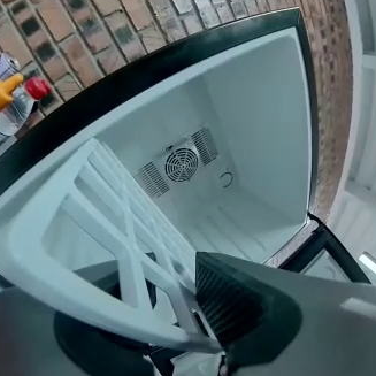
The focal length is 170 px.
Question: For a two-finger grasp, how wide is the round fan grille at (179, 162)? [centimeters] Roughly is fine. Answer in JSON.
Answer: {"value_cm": 8}

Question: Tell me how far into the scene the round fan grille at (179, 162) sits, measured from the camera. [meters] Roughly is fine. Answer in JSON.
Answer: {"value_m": 0.39}

